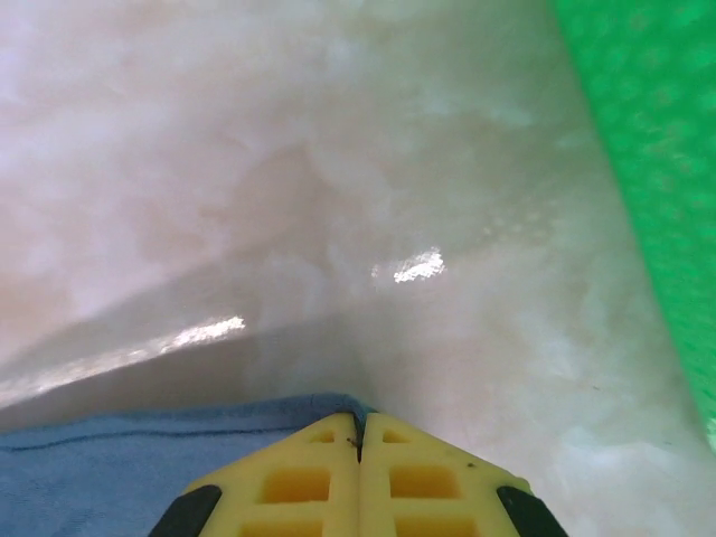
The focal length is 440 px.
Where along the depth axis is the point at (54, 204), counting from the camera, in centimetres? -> 12.1 cm.
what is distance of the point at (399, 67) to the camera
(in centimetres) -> I'd estimate 12.3 cm.
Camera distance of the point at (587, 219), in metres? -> It's roughly 0.132 m from the lens.
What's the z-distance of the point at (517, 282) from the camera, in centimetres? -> Roughly 13.2 cm from the viewpoint.
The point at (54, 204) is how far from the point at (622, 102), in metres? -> Roughly 0.150 m in a straight line.
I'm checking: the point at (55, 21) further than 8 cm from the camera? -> Yes.
